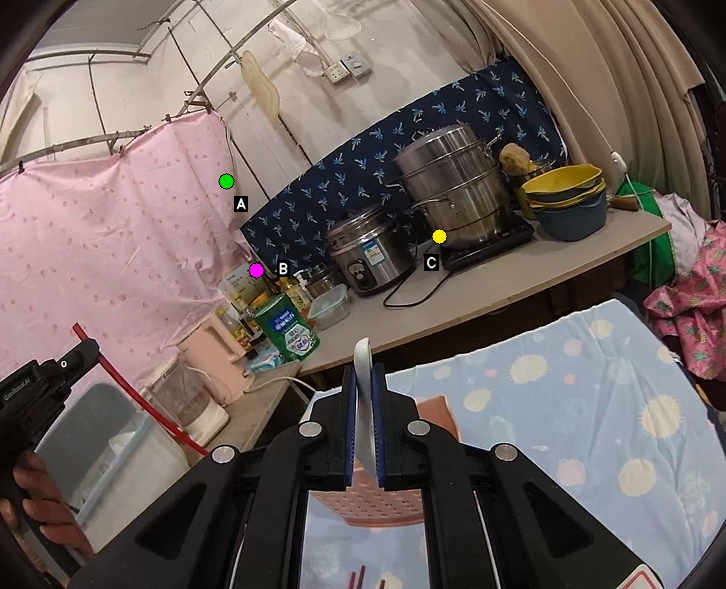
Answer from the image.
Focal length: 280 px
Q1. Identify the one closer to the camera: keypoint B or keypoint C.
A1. keypoint C

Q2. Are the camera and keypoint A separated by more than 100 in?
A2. no

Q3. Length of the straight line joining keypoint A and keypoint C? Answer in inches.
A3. 40.8 in

